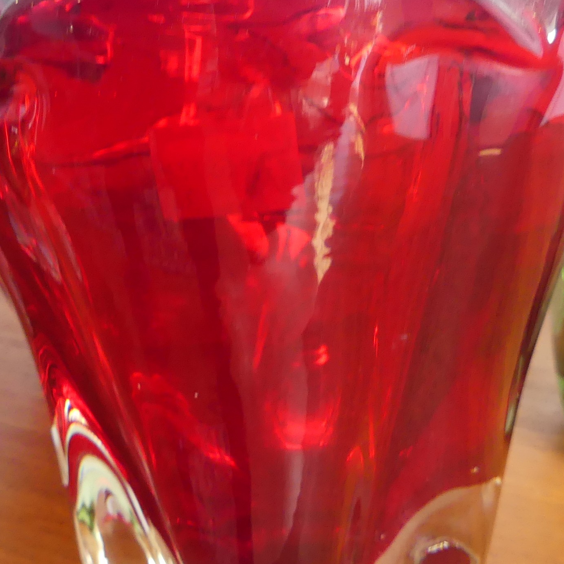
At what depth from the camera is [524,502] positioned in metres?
0.25

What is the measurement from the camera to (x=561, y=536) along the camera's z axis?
9.2 inches

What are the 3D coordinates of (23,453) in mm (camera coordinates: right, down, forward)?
(-81, 54, 270)

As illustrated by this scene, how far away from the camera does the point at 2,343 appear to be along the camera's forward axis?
1.11 feet

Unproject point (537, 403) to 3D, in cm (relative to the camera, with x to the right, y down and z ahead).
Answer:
(9, 4, 30)

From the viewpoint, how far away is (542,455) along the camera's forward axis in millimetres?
273

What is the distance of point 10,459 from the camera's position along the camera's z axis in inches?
10.5

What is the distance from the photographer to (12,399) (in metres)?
0.30

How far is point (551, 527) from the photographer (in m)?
0.24

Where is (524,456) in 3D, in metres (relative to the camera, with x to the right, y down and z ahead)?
(0.07, 0.05, 0.27)

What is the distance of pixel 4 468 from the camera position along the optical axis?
0.26 m

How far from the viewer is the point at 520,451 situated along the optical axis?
0.28 metres
